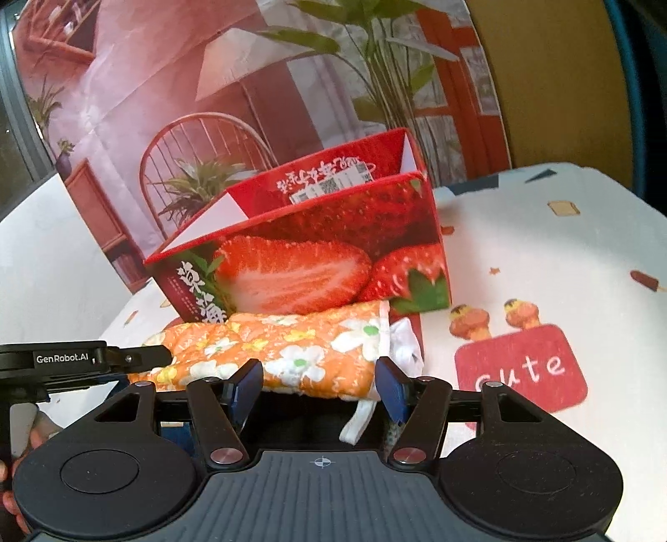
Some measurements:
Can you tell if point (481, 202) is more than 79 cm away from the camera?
no
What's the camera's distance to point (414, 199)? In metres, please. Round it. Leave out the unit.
0.21
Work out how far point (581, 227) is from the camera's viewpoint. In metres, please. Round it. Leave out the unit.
0.27
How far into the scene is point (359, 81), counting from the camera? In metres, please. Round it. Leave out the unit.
0.52
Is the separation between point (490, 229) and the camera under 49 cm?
yes
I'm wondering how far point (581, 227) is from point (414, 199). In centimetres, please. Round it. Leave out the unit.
24
